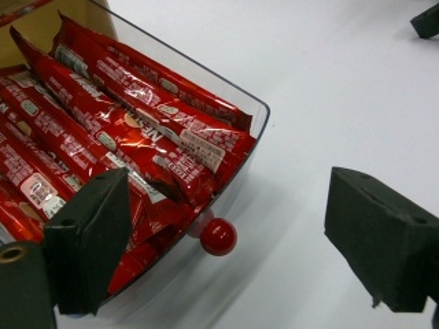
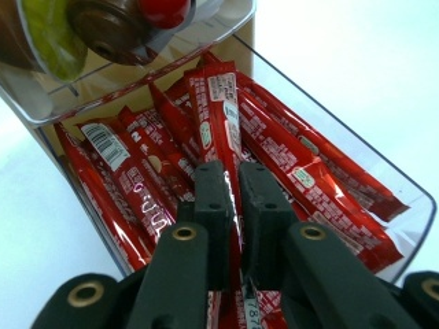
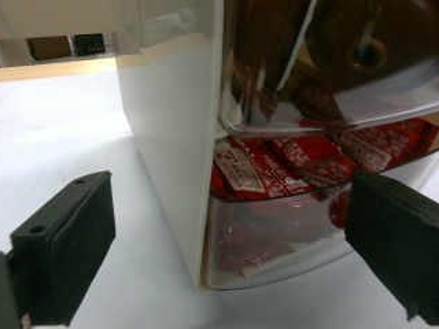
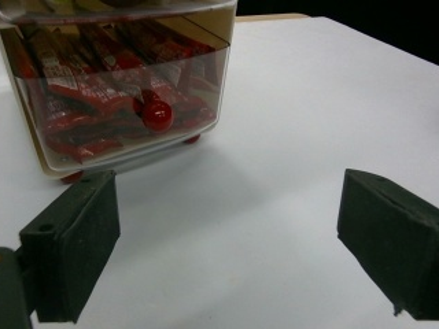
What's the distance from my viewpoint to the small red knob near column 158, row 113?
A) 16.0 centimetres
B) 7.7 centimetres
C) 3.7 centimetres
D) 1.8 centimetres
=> A
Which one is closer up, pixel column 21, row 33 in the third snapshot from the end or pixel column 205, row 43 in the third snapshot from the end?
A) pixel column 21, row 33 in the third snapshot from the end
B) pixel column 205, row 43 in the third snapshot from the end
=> A
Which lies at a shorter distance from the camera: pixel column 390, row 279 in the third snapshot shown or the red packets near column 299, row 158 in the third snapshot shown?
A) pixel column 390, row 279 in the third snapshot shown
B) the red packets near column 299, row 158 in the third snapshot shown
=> A
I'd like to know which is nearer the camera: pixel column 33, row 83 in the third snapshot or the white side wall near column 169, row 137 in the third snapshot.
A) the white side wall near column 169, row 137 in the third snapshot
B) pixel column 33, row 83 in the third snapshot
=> A
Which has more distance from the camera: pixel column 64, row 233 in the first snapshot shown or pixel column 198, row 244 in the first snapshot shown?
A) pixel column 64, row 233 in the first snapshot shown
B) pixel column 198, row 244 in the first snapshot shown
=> B
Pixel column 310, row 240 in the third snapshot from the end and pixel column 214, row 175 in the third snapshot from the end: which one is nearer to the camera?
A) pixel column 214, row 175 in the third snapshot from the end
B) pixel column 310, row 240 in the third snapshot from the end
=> B
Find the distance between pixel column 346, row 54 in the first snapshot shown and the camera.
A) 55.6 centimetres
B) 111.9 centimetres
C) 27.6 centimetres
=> C
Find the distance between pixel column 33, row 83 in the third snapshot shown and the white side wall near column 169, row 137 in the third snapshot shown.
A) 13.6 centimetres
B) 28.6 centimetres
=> B
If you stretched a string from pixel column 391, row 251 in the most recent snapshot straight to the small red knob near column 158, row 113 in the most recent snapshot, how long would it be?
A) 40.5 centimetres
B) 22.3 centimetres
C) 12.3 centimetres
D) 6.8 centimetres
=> C
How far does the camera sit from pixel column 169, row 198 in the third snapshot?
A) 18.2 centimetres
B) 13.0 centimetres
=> B
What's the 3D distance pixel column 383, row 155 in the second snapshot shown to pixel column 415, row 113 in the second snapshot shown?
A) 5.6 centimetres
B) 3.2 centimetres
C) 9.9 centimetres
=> A
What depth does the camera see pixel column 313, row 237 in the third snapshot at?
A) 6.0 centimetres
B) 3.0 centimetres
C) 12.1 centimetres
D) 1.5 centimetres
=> C
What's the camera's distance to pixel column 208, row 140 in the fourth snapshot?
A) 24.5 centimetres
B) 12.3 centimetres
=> A
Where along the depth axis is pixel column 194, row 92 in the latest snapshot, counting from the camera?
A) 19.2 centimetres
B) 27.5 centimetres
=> A
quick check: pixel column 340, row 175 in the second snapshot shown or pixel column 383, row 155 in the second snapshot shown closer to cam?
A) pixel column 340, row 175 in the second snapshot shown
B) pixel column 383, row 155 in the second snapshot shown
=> A
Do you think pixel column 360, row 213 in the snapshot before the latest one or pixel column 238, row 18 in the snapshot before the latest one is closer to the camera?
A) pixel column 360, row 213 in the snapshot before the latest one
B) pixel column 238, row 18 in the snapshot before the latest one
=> B
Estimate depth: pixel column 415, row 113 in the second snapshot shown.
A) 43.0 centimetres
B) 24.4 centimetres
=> B
